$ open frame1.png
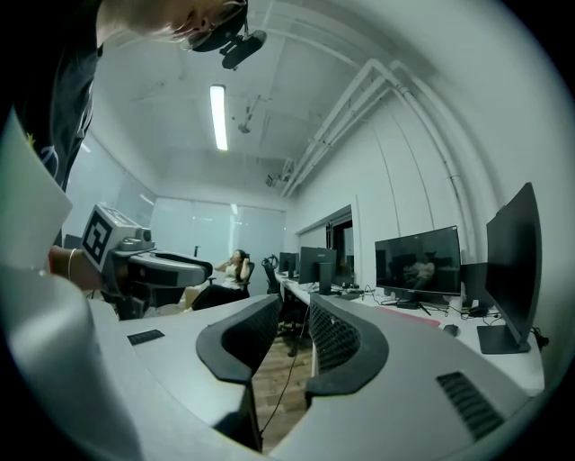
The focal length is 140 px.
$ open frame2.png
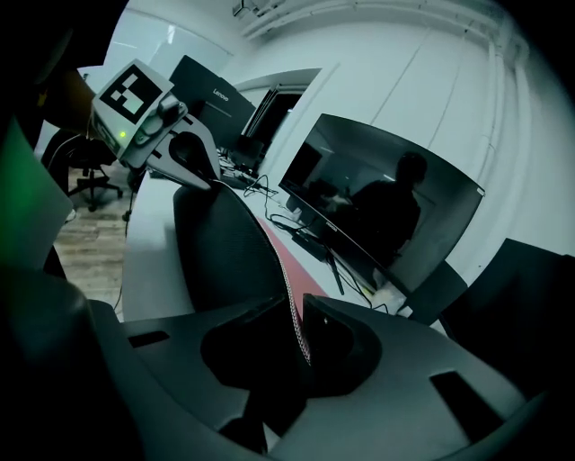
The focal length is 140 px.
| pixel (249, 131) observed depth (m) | 1.42 |
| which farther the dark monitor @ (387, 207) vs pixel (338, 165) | pixel (338, 165) |
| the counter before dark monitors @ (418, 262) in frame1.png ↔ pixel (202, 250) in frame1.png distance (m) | 3.69 |
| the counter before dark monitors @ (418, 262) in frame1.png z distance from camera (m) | 0.64 |
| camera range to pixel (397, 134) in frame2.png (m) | 0.46 |
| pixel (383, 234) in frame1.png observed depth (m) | 1.15 |
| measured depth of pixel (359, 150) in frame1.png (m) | 1.52 |
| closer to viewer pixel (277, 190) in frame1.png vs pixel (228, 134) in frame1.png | pixel (228, 134) in frame1.png |
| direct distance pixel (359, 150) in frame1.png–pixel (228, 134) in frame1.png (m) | 2.82 |
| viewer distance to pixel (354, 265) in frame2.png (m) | 0.47 |
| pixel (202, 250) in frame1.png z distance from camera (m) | 2.88 |
